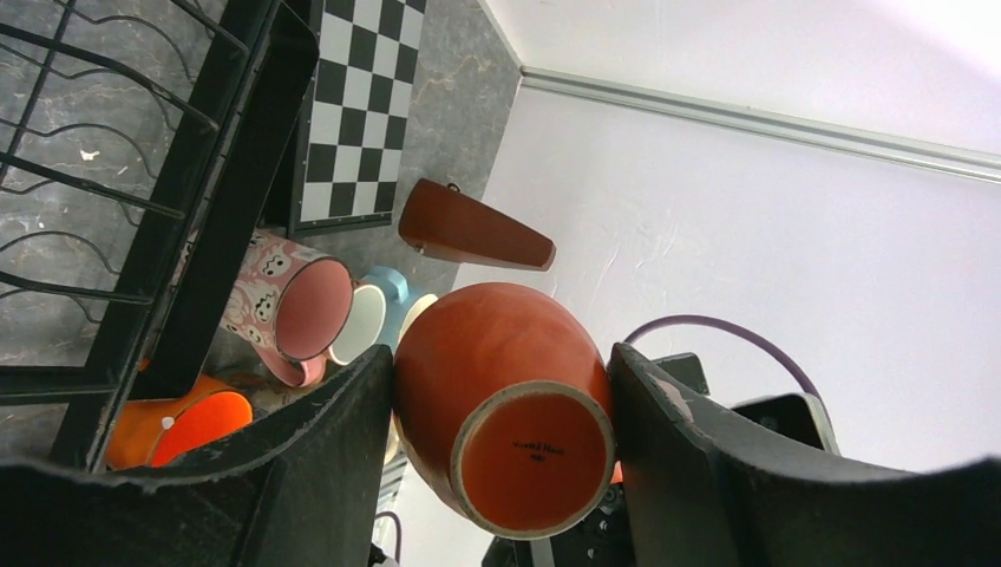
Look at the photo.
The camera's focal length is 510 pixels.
Quick one: in the image, is the pink cup near x=289, y=298 right of the orange cup near x=502, y=390 or left of it?

left

Is the pink cup near x=289, y=298 narrow enough for the jaws at an opening of 2.3 inches? True or false?

false

In terms of the image's left and right, which way does the dish rack near x=157, y=85 go to reach the orange cup near x=502, y=390?

right

Moving the checkerboard near x=370, y=28 horizontally to reach the dish rack near x=157, y=85: right or left?

left

In the image, should the pink cup near x=289, y=298 move up or down to reach the dish rack near x=157, y=85?

up

would the orange cup near x=502, y=390 travel farther from the camera or closer to it on its way to the dish rack near x=157, y=85?

farther

In this photo, which way must the checkerboard near x=370, y=28 travel vertically to reach the orange cup near x=502, y=390: up or down?

down

To reach the checkerboard near x=370, y=28, which is stationary, would the orange cup near x=502, y=390 move closer to the camera or farther from the camera?

farther

